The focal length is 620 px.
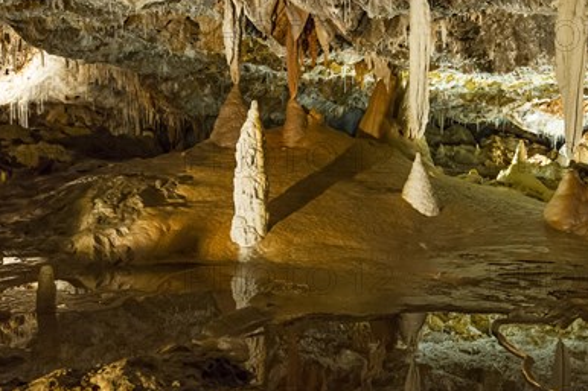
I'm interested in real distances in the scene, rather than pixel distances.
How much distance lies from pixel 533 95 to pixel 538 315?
14987 millimetres

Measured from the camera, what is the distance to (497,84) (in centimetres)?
1854

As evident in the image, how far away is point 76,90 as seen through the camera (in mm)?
20001

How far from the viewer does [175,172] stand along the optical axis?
39.0ft

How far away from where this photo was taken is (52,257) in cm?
931

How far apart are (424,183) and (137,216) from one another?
16.9 feet

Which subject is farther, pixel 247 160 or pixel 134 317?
pixel 247 160

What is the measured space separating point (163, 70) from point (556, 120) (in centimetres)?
1398

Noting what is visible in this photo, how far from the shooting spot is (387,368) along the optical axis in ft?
15.7

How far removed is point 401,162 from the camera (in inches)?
559

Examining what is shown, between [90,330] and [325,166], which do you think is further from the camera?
[325,166]

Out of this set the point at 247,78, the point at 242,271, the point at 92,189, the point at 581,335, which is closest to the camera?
the point at 581,335

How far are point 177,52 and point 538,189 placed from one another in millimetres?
10036

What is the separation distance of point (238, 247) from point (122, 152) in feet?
35.1

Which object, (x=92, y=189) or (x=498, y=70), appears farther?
(x=498, y=70)

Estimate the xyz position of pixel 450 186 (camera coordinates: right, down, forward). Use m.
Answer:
(3.36, -0.20, 13.08)

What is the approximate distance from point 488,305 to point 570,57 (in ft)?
17.4

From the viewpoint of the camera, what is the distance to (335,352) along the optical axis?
203 inches

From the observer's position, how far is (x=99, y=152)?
61.4 feet

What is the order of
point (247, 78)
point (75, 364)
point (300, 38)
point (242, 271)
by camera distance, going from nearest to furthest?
point (75, 364)
point (242, 271)
point (300, 38)
point (247, 78)

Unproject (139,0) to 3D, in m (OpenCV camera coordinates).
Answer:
(-2.76, -3.50, 11.29)

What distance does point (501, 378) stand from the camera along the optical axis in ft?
15.3

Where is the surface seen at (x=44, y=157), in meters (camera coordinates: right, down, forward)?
(-6.36, -0.97, 16.26)
